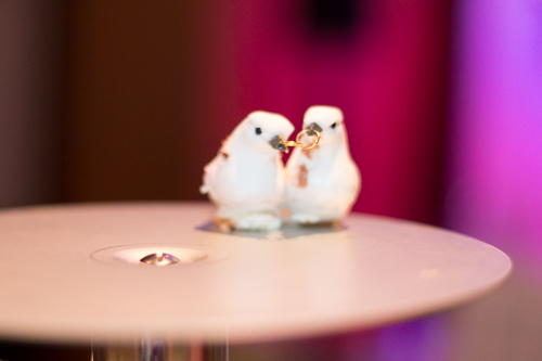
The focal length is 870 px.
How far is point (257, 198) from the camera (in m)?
0.40
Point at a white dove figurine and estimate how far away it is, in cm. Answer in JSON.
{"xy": [249, 173], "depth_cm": 39.5}
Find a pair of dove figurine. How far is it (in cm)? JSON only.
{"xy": [278, 184], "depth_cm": 40.1}
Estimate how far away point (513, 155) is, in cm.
52.9
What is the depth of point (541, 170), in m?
0.52
